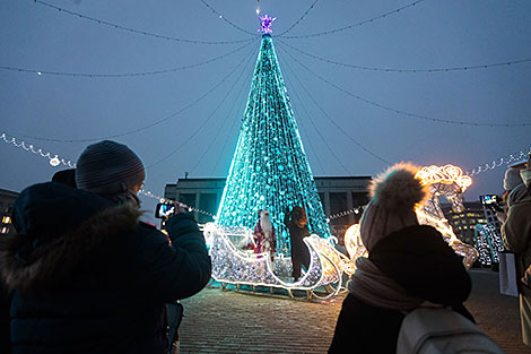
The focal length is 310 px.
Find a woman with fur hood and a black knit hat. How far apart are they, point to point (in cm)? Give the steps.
Woman with fur hood: pixel (397, 267), depth ≈ 106.7 cm
Black knit hat: pixel (109, 169), depth ≈ 108.6 cm
Offset across the image ≈ 106.8 cm
Depth offset = 108.6 - 106.7 = 1.9 cm
Total distance = sqrt(offset across the image^2 + depth offset^2) = sqrt(106.8^2 + 1.9^2) = 106.8 cm
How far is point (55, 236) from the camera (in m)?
0.88
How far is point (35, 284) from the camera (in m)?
0.86
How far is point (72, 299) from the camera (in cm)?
89.0
